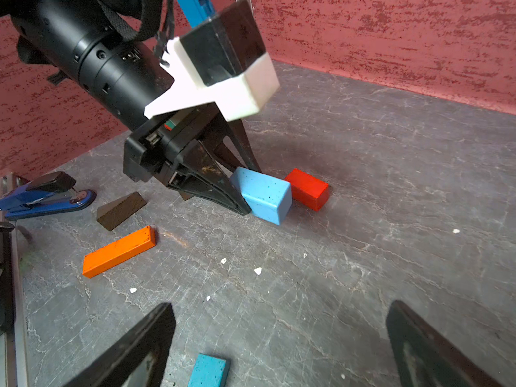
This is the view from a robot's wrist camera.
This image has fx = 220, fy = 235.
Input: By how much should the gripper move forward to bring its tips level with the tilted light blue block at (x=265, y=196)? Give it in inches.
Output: Roughly 4.3 in
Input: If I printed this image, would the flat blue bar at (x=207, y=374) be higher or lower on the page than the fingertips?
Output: Lower
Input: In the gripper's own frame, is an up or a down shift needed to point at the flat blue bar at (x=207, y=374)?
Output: Down
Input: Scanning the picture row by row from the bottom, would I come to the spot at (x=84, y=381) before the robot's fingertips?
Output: Yes
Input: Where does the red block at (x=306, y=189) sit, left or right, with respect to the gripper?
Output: Right
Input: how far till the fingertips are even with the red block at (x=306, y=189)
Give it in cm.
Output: Roughly 21.1 cm
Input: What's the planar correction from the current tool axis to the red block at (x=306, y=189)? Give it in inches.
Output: Right by 1.5 in, then down by 1.8 in
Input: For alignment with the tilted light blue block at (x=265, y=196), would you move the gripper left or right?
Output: Left
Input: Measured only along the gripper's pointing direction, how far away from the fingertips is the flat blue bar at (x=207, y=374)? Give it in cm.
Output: Roughly 4.7 cm
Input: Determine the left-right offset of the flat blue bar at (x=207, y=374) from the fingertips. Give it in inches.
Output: Left by 2.5 in
